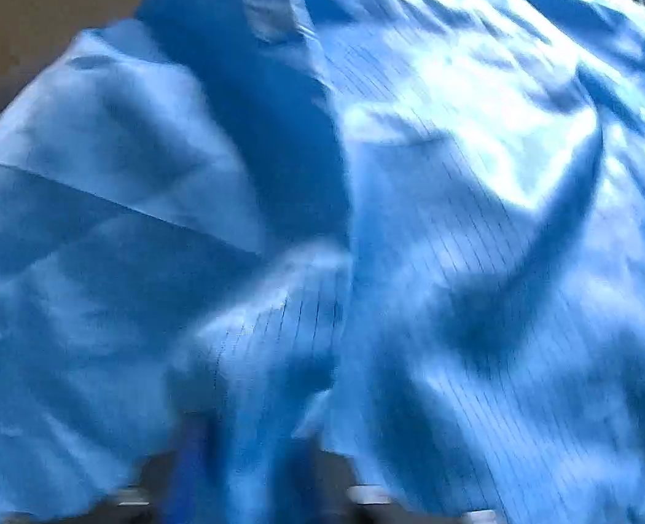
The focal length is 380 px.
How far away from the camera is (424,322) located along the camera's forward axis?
5.48 inches

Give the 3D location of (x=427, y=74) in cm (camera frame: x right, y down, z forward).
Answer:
(7.0, -11.9, 21.2)

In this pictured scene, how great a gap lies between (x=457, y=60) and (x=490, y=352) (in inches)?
7.72

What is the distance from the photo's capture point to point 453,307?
146 mm

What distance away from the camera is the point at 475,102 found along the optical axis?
20.6cm

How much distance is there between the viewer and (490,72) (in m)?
0.223

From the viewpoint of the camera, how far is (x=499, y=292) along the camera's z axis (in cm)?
15.2

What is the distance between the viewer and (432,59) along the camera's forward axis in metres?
0.222

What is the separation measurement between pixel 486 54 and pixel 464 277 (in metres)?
0.186

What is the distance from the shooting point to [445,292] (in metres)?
0.145

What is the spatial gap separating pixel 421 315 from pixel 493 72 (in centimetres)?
19.6

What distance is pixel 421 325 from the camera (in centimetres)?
13.9

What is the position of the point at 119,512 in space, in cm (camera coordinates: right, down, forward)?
(-4.0, 5.0, 5.6)

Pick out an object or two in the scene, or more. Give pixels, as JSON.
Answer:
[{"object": "blue garment", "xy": [470, 214]}]
